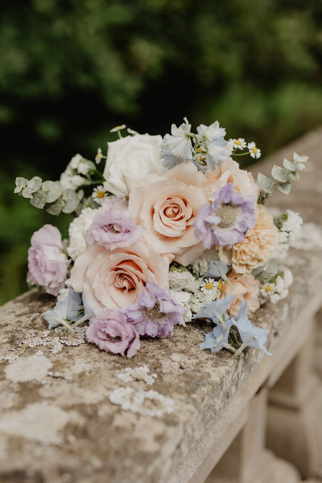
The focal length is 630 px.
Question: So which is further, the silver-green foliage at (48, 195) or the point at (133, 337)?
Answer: The silver-green foliage at (48, 195).

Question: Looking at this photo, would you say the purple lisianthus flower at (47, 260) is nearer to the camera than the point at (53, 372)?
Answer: No.

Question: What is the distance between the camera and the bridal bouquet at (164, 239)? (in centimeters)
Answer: 56.3 centimeters.

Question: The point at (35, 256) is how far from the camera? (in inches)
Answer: 24.7 inches.

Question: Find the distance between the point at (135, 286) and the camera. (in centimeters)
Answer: 54.9 centimeters.

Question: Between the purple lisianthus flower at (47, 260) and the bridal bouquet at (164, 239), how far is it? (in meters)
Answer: 0.125 meters.

